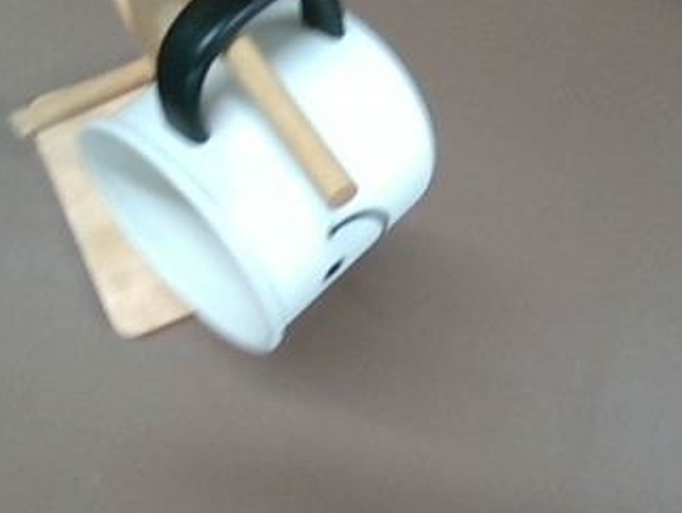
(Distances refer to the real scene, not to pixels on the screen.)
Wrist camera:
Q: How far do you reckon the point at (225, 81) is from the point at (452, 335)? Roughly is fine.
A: Just about 34 cm.
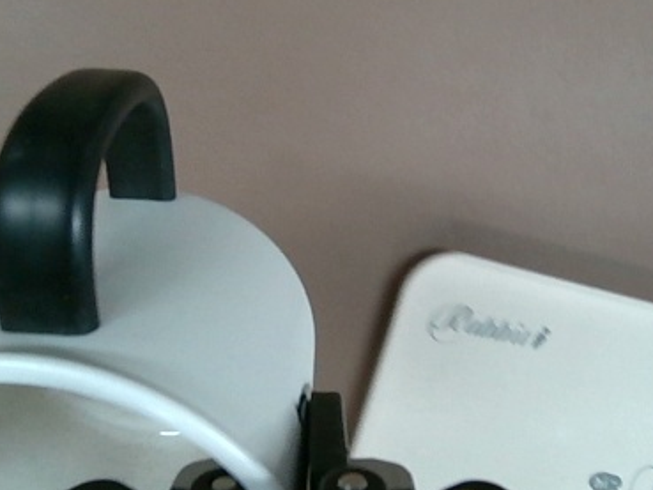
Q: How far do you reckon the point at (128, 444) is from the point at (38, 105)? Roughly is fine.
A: Just about 12 cm.
